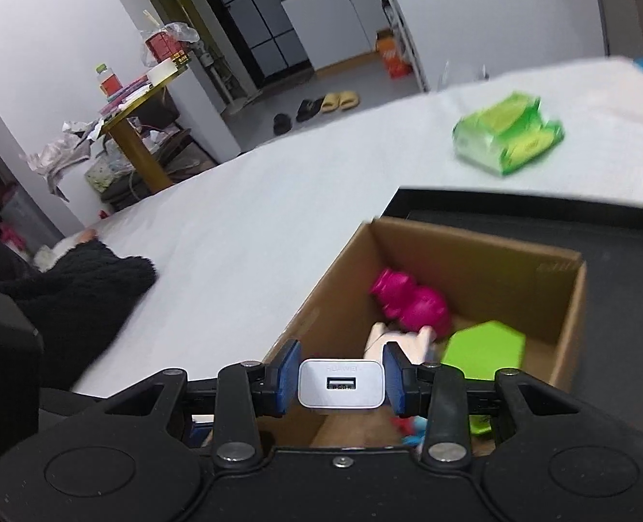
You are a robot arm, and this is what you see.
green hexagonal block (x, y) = 482,348
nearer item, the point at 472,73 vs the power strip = Not visible
